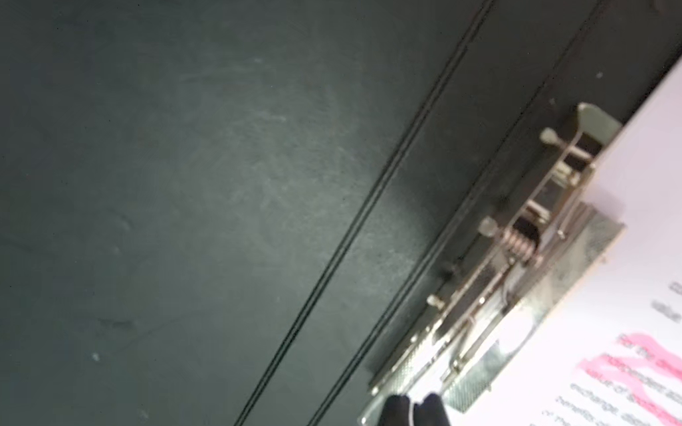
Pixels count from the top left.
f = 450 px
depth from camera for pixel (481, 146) Around 9.6 centimeters.
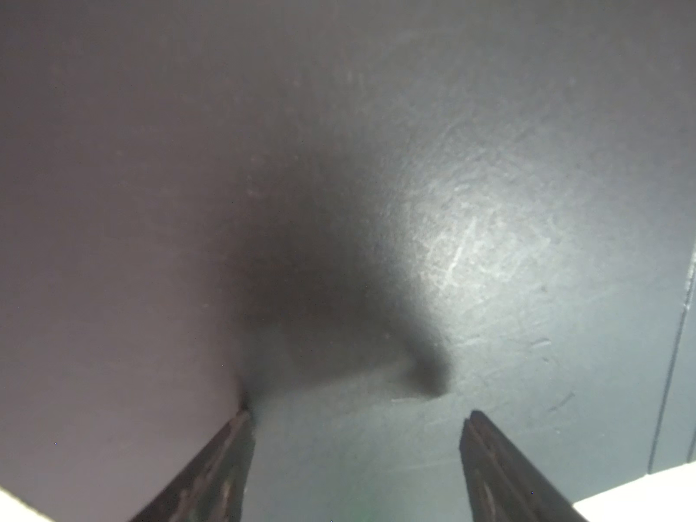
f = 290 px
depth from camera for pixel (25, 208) Around 6.4 centimeters.
